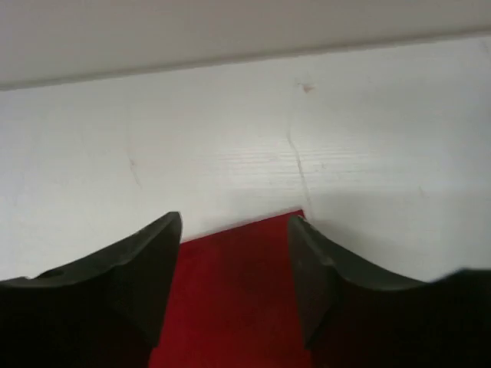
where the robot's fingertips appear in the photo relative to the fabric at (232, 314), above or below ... above
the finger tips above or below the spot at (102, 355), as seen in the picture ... above
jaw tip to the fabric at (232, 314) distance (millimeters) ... 77
